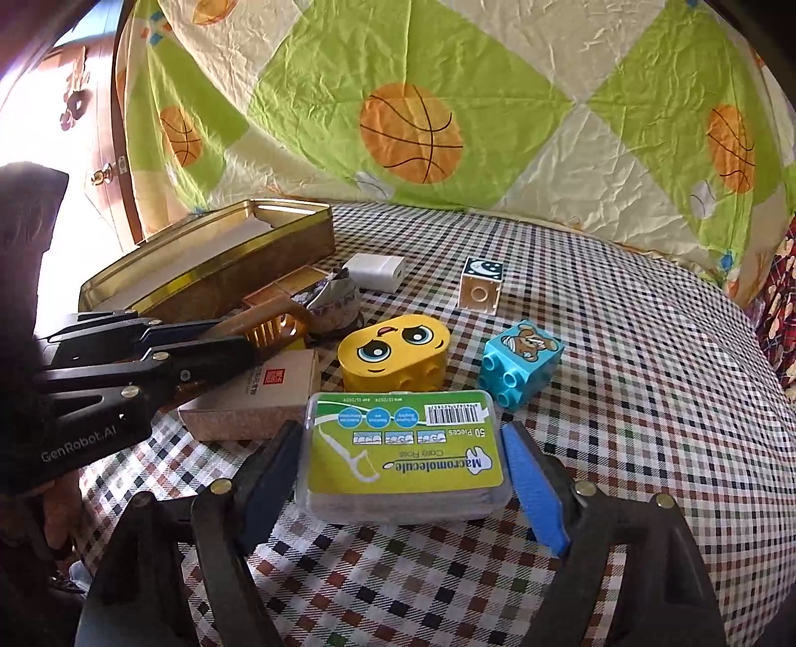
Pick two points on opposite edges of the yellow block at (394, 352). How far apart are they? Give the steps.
Physical span: about 5.6 cm
Endpoints: (337, 353), (447, 352)
Span in pixels = sqrt((447 - 337)^2 + (353 - 352)^2) = 110 px
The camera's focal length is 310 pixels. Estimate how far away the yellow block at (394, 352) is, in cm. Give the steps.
Depth = focal length * physical span / span in pixels = 310 * 5.6 / 110 = 15.8 cm
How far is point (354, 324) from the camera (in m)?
0.208
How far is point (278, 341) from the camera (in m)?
0.153
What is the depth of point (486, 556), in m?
0.101
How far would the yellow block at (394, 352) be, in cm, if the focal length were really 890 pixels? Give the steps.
Depth = focal length * physical span / span in pixels = 890 * 5.6 / 110 = 45.3 cm
